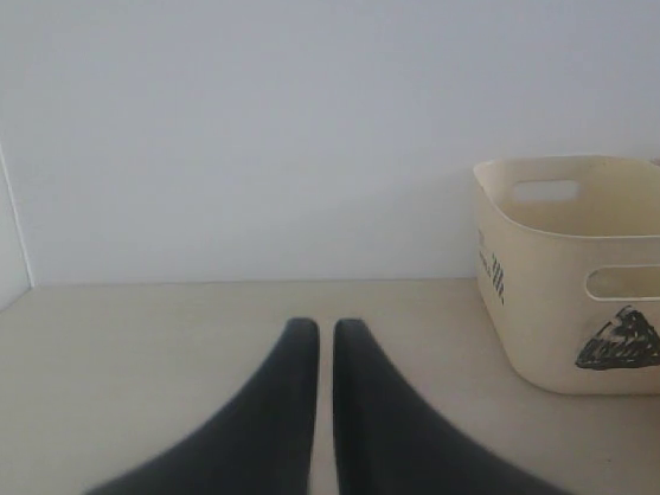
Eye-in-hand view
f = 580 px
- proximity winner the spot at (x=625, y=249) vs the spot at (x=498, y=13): The spot at (x=625, y=249)
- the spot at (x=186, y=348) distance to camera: 44.3 cm
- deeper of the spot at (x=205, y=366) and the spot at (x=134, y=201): The spot at (x=134, y=201)
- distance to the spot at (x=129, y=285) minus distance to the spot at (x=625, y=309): 24.5 cm
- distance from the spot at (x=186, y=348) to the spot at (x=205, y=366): 3.2 cm
